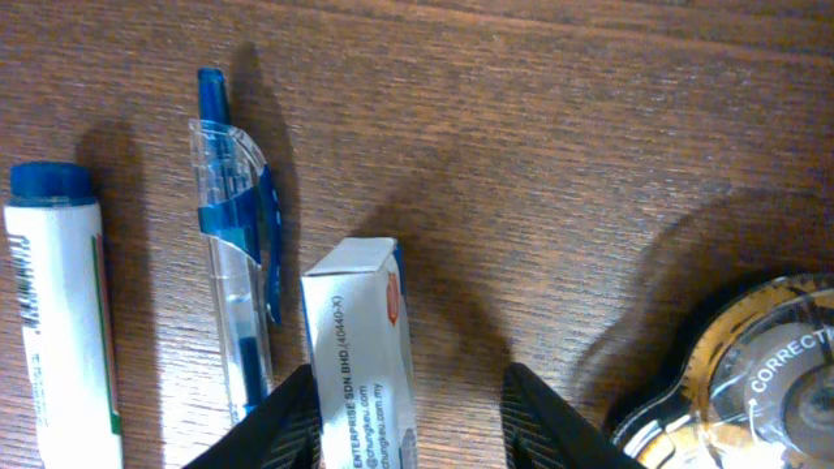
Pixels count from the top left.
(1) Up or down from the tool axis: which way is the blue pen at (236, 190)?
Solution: In the gripper's own frame, pointing straight at the blue pen at (236, 190) requires the gripper to move up.
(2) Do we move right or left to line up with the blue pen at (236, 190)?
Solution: With the gripper as reference, the blue pen at (236, 190) sits to the left.
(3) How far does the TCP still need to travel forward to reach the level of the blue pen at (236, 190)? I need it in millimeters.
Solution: The blue pen at (236, 190) lies ahead of the gripper tips, along the gripper axis, by 13 millimeters.
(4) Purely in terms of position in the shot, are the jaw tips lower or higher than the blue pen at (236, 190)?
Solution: In the shot, the jaw tips appear lower than the blue pen at (236, 190).
